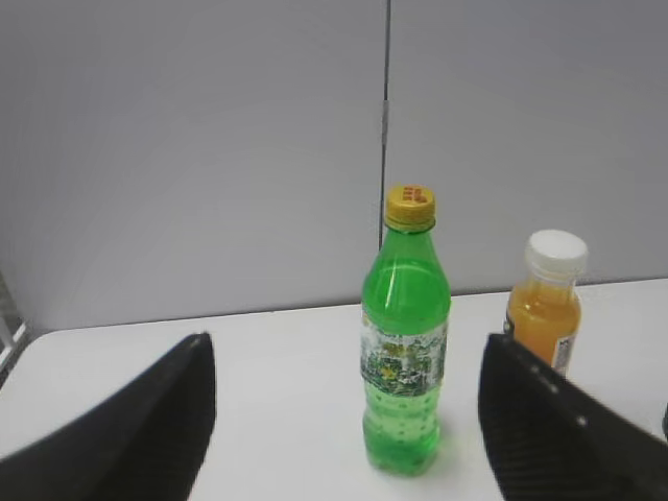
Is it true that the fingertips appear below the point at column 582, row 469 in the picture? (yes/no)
no
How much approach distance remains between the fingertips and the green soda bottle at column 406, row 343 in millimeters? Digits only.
197
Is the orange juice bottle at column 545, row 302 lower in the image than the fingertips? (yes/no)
no
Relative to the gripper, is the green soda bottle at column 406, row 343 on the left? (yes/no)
no
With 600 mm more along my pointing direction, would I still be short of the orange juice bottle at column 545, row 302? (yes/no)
no
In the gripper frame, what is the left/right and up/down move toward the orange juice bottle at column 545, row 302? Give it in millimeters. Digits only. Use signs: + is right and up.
(151, -107)
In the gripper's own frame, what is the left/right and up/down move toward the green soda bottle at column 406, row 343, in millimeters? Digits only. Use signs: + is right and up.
(44, -116)
